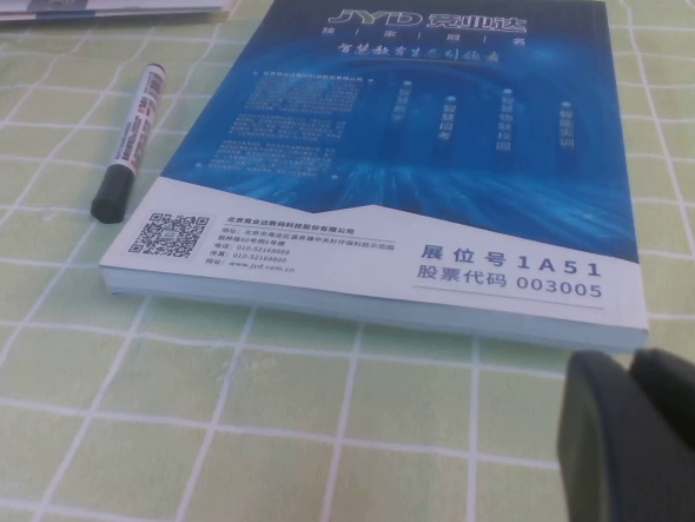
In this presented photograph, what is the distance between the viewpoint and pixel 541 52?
1.358 feet

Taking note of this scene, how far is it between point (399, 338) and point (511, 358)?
4.5cm

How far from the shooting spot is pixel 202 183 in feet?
1.07

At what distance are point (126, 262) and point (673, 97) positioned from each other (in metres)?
0.33

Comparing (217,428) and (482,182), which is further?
(482,182)

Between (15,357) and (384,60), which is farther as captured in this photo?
(384,60)

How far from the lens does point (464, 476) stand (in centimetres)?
24.4

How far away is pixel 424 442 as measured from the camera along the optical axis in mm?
254

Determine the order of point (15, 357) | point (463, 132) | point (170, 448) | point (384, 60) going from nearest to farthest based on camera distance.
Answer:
point (170, 448)
point (15, 357)
point (463, 132)
point (384, 60)

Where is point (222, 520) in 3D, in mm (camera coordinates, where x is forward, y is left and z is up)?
(235, 41, -86)

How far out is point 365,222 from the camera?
30.2 cm

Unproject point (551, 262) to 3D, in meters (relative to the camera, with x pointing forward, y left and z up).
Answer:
(0.279, -0.080, 0.000)

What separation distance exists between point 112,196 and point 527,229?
0.20 meters

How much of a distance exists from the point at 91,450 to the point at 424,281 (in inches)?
5.43

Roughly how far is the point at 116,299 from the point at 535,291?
0.589 feet

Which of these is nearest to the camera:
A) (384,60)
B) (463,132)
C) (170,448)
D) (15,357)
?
(170,448)

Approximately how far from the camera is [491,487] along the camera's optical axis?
24.0 cm

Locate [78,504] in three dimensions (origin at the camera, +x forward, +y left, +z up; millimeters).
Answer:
(242, 91, -83)

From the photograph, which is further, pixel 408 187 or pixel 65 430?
pixel 408 187

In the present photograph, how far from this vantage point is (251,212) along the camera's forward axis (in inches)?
12.18

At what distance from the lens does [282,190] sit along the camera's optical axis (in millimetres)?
320

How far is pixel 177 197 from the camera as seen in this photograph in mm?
319

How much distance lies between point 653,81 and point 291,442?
13.05 inches
